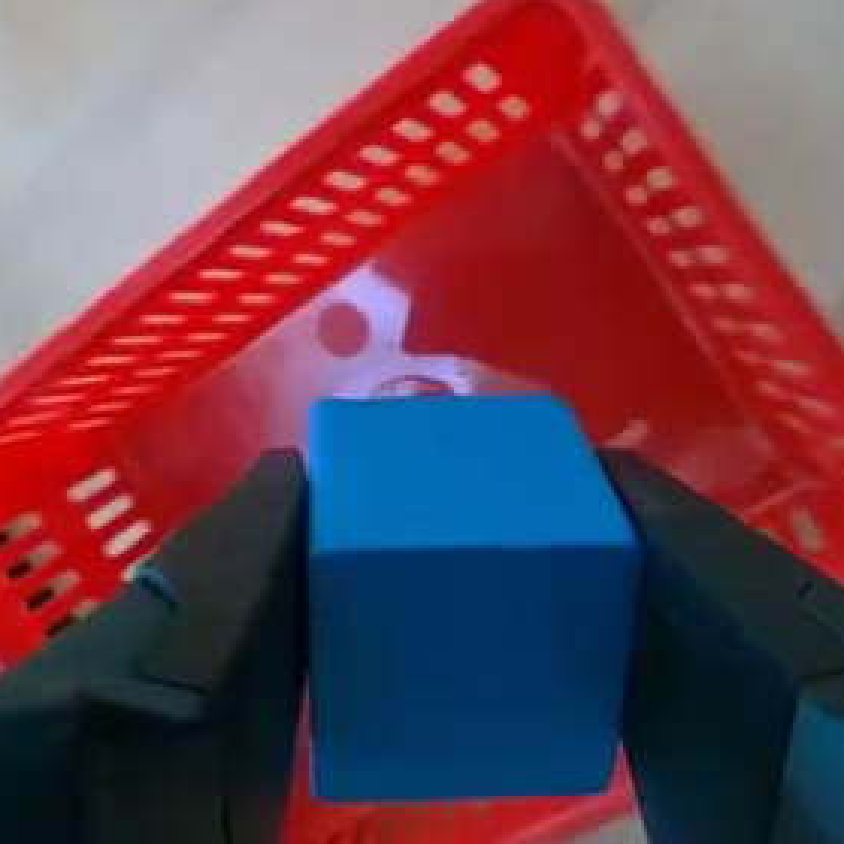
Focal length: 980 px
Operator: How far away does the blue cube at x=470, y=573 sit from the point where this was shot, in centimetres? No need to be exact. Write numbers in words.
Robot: Eight centimetres
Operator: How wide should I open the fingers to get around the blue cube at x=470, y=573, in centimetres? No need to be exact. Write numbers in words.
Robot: Three centimetres
